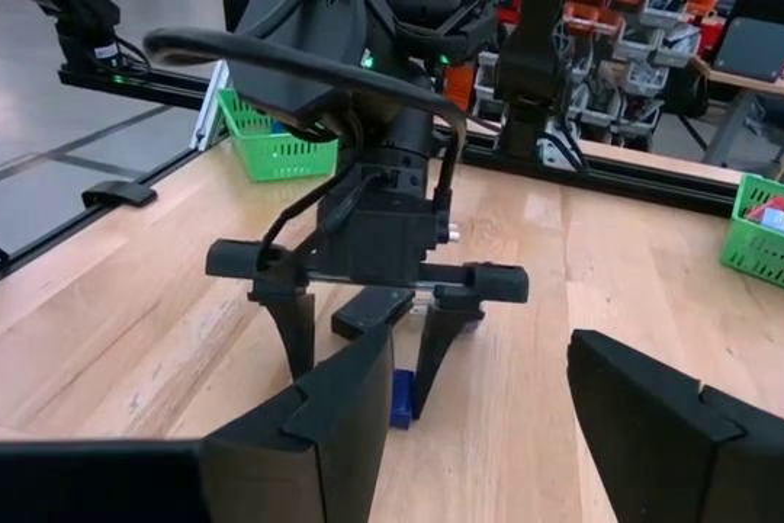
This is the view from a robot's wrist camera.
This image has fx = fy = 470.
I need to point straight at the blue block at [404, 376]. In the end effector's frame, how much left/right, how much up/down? Left 3 cm, then down 11 cm.
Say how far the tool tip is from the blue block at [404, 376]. Approximately 19 cm.
